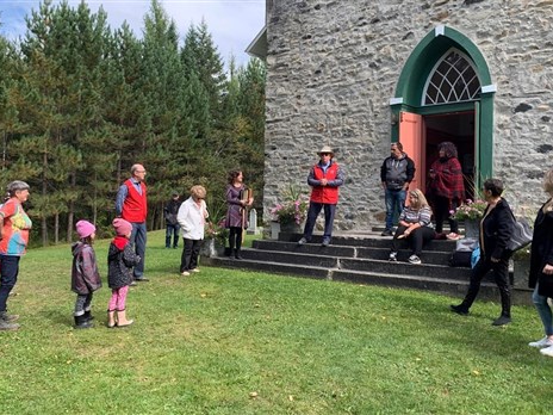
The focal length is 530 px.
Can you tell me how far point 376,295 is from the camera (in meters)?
6.91

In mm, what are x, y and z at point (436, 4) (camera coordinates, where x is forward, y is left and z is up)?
(10193, -3124, 3959)

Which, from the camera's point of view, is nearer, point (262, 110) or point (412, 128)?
point (412, 128)

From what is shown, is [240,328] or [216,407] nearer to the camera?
[216,407]

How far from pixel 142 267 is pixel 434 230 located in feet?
15.2

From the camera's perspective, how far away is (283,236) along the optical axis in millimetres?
10123

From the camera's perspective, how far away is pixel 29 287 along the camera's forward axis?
797 cm

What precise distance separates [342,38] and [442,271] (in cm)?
637

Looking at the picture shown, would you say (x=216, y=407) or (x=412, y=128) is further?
(x=412, y=128)

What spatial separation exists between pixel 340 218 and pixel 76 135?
17.4 metres

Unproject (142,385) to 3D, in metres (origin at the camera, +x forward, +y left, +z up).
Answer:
(3.80, 0.94, -1.26)

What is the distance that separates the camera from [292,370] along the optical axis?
13.4 ft

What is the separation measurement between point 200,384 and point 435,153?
29.9ft

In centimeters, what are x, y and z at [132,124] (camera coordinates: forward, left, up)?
(2702, 719, 416)

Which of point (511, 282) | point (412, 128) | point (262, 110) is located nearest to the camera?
point (511, 282)

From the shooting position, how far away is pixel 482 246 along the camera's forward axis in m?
5.62

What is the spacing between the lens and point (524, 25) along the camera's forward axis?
914 cm

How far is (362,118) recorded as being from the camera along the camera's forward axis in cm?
1126

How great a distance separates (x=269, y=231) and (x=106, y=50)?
62.8ft

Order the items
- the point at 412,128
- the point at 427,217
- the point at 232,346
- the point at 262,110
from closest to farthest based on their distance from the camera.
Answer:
the point at 232,346 → the point at 427,217 → the point at 412,128 → the point at 262,110

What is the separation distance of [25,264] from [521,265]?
967 cm

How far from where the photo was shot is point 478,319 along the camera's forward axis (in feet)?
18.5

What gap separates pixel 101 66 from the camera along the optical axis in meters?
25.1
